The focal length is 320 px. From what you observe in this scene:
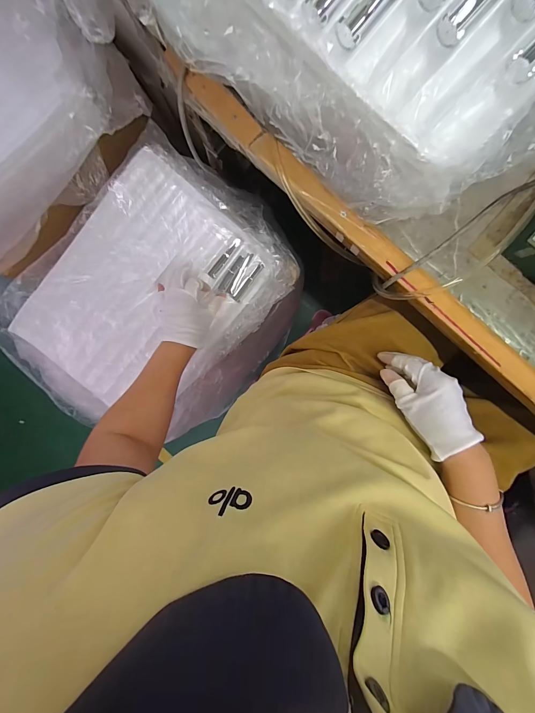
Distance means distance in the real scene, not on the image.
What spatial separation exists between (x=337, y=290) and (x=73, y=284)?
715mm

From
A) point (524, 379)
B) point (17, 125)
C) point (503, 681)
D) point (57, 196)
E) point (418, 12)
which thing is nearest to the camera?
point (503, 681)

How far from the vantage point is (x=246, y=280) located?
560mm

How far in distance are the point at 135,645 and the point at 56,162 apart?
24.24 inches

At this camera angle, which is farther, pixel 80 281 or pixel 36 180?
pixel 80 281

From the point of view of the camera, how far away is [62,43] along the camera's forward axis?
41.6 cm

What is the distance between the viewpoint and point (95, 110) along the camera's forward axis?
446 mm

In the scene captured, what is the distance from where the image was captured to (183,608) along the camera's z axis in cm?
14.7

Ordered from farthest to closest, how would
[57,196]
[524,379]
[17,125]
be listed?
1. [57,196]
2. [17,125]
3. [524,379]

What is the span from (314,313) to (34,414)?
1199 mm

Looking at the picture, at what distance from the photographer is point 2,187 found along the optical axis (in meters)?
0.492

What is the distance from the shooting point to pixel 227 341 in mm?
556

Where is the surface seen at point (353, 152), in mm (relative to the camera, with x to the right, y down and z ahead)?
(75, -180, 278)

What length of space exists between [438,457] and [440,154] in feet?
0.952

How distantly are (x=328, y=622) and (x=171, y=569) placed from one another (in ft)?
0.275

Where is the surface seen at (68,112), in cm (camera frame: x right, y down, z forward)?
(-28.0, -34.3, 44.3)

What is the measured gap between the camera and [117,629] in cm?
13.6

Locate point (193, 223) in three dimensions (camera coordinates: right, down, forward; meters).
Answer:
(-0.131, -0.235, 0.556)

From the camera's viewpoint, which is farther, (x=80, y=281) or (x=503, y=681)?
(x=80, y=281)

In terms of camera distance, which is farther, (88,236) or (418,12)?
(88,236)

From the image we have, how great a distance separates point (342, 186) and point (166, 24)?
191mm

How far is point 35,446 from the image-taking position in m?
1.309

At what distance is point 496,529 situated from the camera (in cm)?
33.5
